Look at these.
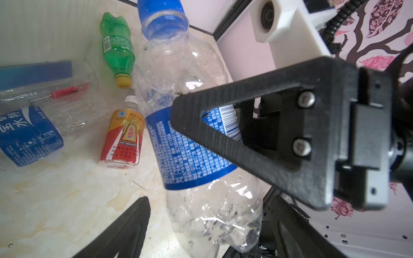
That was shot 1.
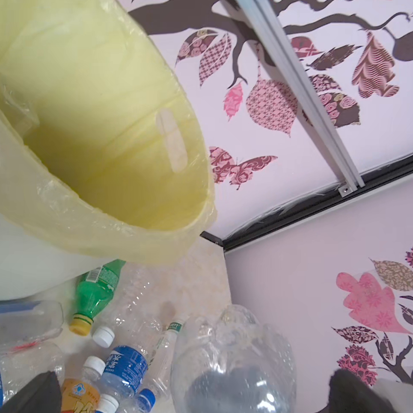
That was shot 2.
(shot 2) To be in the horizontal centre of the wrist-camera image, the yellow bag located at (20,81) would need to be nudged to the right.
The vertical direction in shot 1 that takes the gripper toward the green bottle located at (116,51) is up.
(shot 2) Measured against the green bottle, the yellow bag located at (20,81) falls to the left in the image.
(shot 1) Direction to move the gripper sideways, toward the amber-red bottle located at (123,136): left.
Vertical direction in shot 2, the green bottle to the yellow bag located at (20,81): up.
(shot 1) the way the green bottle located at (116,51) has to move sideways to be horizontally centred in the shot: right.
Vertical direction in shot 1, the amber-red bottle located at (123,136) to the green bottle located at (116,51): up.
